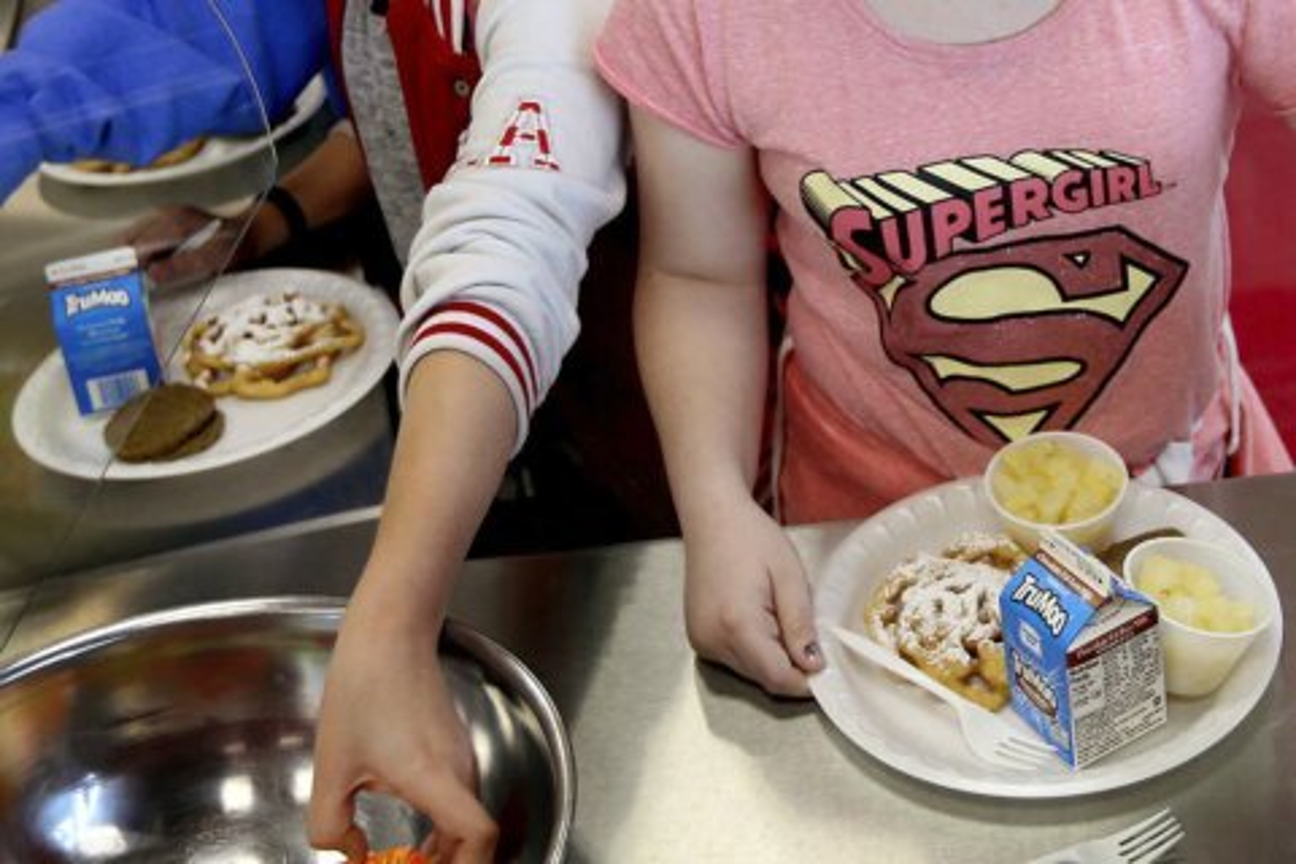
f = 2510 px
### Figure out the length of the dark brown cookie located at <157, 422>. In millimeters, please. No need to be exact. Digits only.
77

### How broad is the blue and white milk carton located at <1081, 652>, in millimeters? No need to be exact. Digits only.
70

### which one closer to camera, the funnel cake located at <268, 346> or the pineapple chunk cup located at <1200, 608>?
pineapple chunk cup

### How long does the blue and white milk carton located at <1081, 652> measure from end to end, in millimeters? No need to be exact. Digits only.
98

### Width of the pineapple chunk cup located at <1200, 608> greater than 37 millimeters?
Yes

